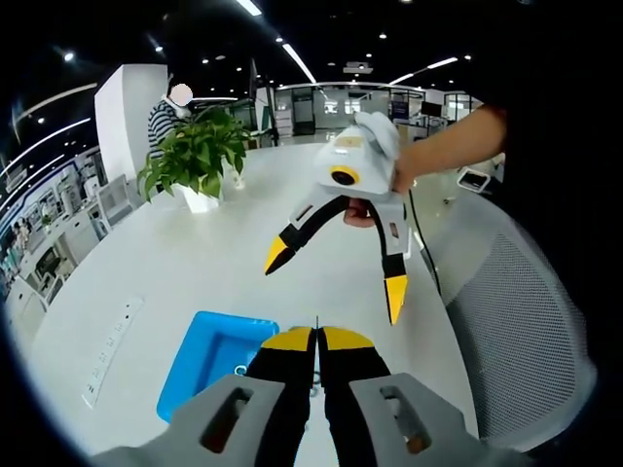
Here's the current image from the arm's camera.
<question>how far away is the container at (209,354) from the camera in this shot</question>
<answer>~22.3 cm</answer>
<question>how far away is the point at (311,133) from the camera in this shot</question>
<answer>~567.4 cm</answer>
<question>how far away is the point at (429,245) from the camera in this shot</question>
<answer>~38.2 cm</answer>
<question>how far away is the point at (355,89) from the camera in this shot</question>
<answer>~477.1 cm</answer>
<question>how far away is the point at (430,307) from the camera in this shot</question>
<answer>~27.2 cm</answer>
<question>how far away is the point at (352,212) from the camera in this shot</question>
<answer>~24.6 cm</answer>
